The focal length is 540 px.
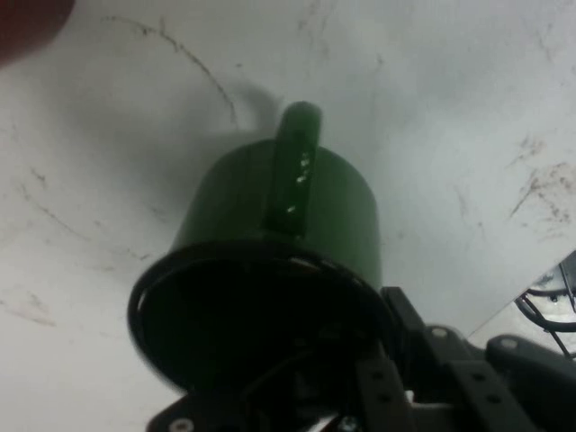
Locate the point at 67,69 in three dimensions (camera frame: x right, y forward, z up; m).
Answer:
(-0.091, 0.226, 0.060)

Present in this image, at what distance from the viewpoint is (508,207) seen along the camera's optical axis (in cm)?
24.1

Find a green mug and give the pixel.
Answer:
[278,233]

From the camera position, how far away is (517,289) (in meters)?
0.26

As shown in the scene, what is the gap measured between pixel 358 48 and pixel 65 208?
0.15 m

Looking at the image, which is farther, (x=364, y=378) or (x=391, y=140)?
(x=391, y=140)

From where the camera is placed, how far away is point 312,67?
217 millimetres

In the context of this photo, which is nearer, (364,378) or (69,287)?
(364,378)

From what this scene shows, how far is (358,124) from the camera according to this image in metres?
0.23

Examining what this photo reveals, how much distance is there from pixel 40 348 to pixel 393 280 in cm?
20.1

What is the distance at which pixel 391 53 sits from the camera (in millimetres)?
212

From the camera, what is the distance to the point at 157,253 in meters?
0.27

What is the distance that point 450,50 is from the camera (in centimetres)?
21.0

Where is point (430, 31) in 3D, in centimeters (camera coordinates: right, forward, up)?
(5.4, 20.7, 6.9)

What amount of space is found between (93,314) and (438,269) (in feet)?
0.59

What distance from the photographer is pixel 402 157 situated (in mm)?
233

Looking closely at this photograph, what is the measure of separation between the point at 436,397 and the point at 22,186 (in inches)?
8.39

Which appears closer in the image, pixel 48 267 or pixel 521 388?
pixel 521 388
